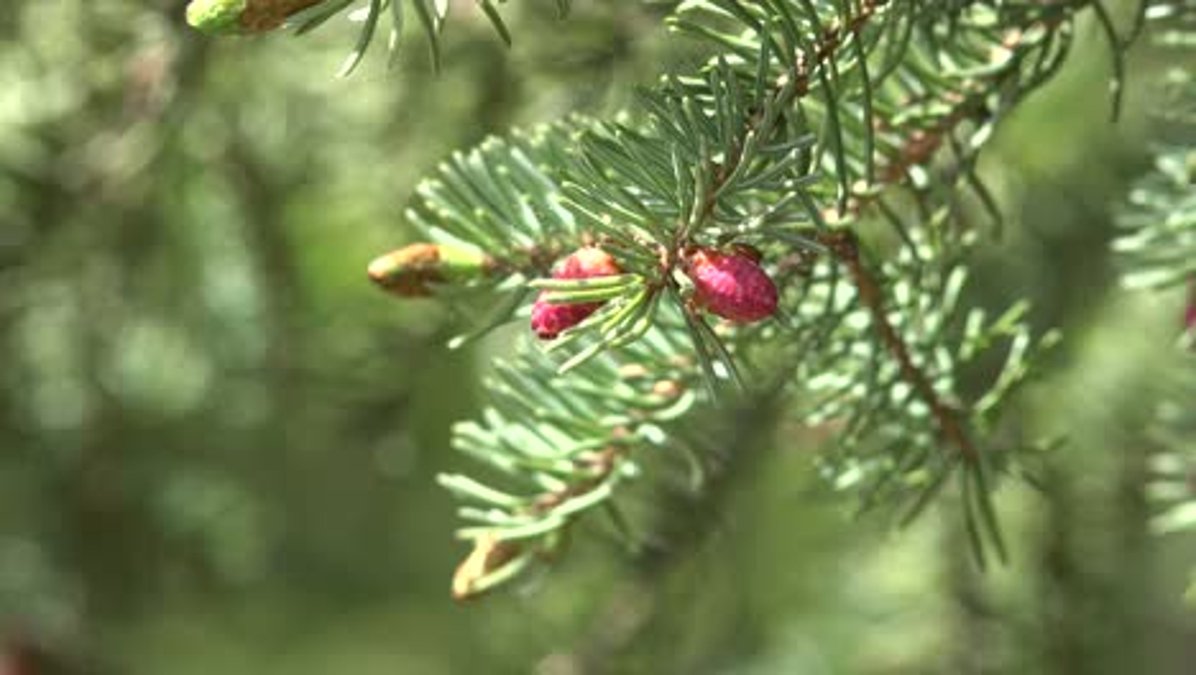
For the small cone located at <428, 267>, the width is 0.8 cm.
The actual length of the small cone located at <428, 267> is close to 1.9 cm.
